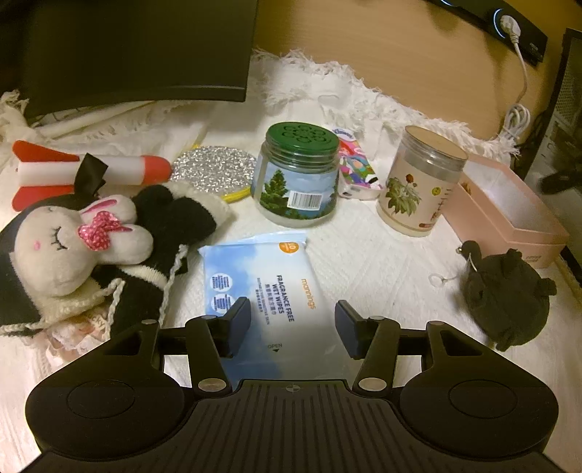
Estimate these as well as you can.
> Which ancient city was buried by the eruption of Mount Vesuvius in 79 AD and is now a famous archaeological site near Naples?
Pompeii
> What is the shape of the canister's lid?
Round
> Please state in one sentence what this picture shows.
The picture shows a black gripper in front of a white-covered table holding a blue package, a jar, a canister, soft toys and other assorted items.
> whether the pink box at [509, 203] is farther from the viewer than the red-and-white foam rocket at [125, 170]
Yes
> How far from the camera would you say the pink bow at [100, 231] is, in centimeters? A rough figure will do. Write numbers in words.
Thirteen centimetres
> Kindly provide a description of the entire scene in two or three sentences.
A table covered with a white, fringed cloth holds a blue package near the centre, with a green-lidded jar and a plant-decorated canister behind it. Soft toys and a red-and-white object lie on the left, while a dark, rounded soft item and a pink open container are on the right. A dark screen stands at the upper left, and a black gripper occupies the foreground.
